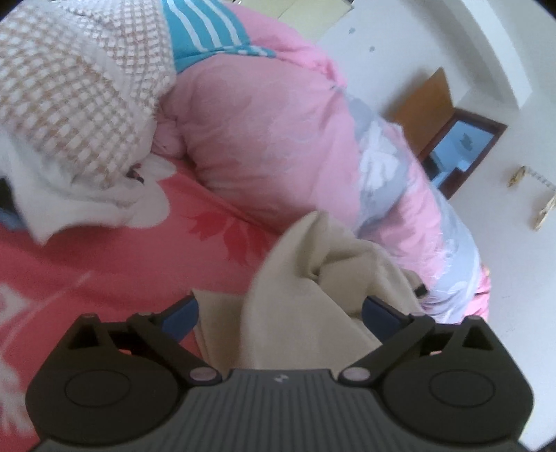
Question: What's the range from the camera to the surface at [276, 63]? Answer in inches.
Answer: roughly 11.5 in

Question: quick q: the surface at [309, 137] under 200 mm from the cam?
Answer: no

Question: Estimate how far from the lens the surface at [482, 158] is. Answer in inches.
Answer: roughly 65.6 in

